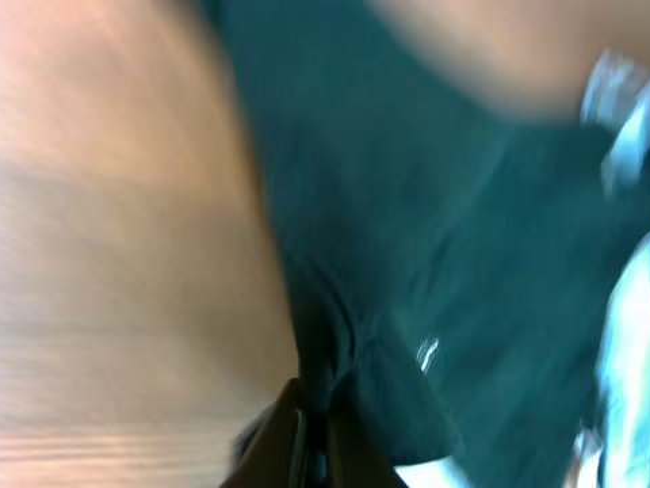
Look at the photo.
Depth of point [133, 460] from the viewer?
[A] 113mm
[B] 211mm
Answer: [B] 211mm
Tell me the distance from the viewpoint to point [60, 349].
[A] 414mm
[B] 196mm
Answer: [B] 196mm
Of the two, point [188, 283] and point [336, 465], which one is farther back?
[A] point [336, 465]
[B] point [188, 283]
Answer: [B] point [188, 283]
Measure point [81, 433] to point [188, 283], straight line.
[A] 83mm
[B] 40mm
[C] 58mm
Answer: [A] 83mm
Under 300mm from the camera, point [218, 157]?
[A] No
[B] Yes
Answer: [B] Yes
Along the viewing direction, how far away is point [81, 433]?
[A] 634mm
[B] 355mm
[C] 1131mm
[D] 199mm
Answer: [D] 199mm
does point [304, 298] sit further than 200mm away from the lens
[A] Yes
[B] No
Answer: [A] Yes
